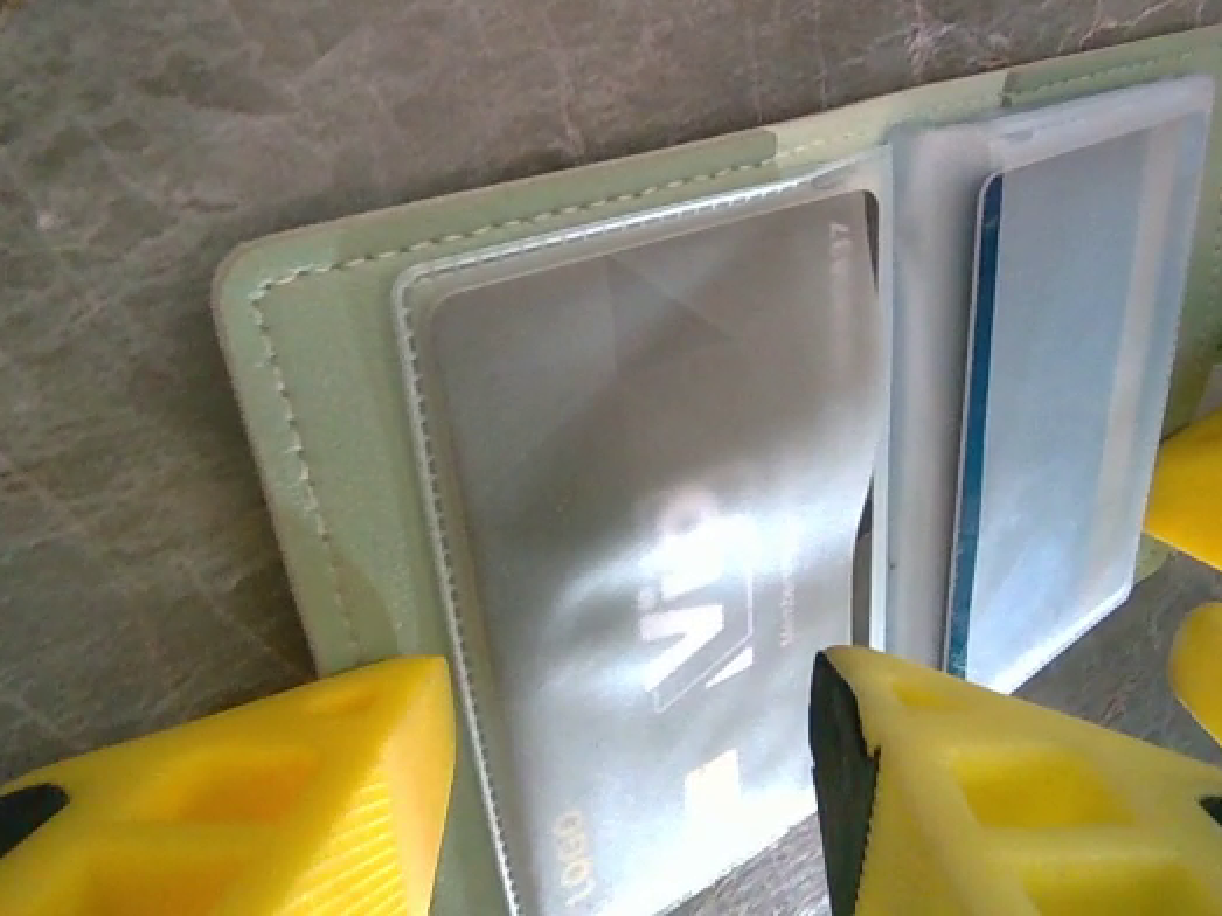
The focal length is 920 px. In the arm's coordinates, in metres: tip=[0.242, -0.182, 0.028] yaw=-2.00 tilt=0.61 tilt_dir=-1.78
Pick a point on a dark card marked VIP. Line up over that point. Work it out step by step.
Dark card marked VIP: at (655, 568)
Going straight down, the gripper lands at: (587, 654)
Gap right in the image ≈ 0.008 m
Gap up in the image ≈ 0.008 m
Image right, in the arm's axes = (cos(yaw), sin(yaw)) = (cos(-2.00), sin(-2.00)) = (-0.416, -0.909)
Image up, in the arm's axes = (-sin(yaw), cos(yaw)) = (0.909, -0.416)
Move = gap right · image right + gap up · image up = 0.008 · (-0.416, -0.909) + 0.008 · (0.909, -0.416) = (0.004, -0.011) m
Target = tip + move = (0.242, -0.182) + (0.004, -0.011) = (0.246, -0.193) m
Distance to move = √(0.004² + (-0.011)²) = 0.012 m
Already lined up (within 0.02 m)? 0.012 < 0.02, so yes
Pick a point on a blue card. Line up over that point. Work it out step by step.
Blue card: at (1064, 428)
Going straight down, the gripper lands at: (587, 654)
Gap right in the image ≈ 0.087 m
Gap up in the image ≈ 0.006 m
Image right, in the arm's axes = (cos(yaw), sin(yaw)) = (cos(-2.00), sin(-2.00)) = (-0.416, -0.909)
Image up, in the arm's axes = (-sin(yaw), cos(yaw)) = (0.909, -0.416)
Move = gap right · image right + gap up · image up = 0.087 · (-0.416, -0.909) + 0.006 · (0.909, -0.416) = (-0.031, -0.082) m
Target = tip + move = (0.242, -0.182) + (-0.031, -0.082) = (0.211, -0.264) m
Distance to move = √((-0.031)² + (-0.082)²) = 0.088 m
Already lined up (within 0.02 m)? 0.088 ≥ 0.02, so no
